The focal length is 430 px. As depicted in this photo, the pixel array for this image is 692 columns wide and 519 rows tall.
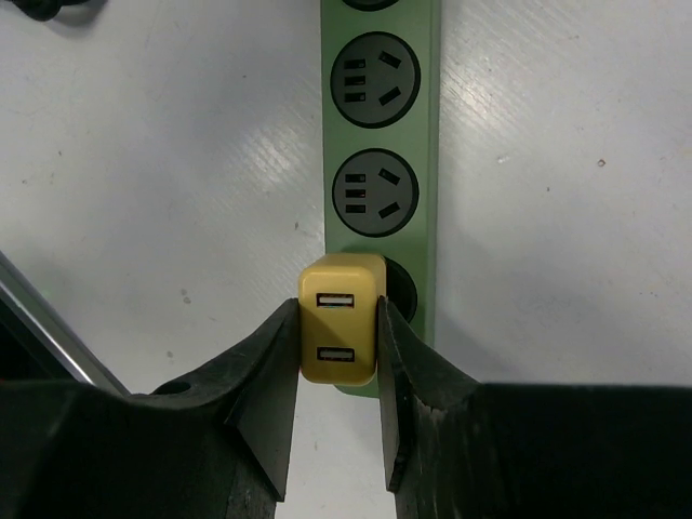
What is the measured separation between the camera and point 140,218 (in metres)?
0.236

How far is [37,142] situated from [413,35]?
0.227 meters

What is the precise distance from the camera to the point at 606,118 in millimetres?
165

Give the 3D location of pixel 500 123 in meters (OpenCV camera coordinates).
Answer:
(0.061, -0.056, 0.176)

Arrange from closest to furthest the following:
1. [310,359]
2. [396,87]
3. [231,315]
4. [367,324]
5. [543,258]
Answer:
1. [310,359]
2. [367,324]
3. [396,87]
4. [543,258]
5. [231,315]

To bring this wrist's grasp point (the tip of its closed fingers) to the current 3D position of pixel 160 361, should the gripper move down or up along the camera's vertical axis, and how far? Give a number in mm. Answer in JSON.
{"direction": "down", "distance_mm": 44}

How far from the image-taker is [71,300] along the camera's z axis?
26.3 centimetres

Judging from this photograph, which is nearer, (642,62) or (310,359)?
(310,359)

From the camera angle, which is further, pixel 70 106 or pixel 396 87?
pixel 70 106

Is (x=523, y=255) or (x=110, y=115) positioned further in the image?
(x=110, y=115)

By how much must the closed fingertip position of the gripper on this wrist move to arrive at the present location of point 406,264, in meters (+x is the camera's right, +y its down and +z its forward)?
(0.026, -0.016, 0.018)

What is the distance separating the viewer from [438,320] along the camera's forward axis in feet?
0.654

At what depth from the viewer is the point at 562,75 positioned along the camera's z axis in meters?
0.166

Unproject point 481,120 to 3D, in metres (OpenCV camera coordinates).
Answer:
(0.053, -0.057, 0.177)

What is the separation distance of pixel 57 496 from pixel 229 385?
47 mm

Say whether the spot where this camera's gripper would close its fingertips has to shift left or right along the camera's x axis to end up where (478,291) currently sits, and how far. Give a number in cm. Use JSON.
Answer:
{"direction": "right", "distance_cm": 6.1}

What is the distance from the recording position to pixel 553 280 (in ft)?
0.597

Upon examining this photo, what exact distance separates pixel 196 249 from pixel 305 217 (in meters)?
0.067

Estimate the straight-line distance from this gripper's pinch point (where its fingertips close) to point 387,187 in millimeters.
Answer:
50

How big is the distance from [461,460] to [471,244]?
165 mm

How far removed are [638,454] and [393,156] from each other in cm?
13.6

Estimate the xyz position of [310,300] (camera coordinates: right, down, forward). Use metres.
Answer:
(-0.014, 0.013, 0.133)

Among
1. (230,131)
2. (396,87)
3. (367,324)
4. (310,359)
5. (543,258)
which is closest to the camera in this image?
(310,359)

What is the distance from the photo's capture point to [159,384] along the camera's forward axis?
0.254m

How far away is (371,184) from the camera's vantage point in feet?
0.532

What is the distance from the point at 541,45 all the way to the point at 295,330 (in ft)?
0.476

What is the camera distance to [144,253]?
24.0cm
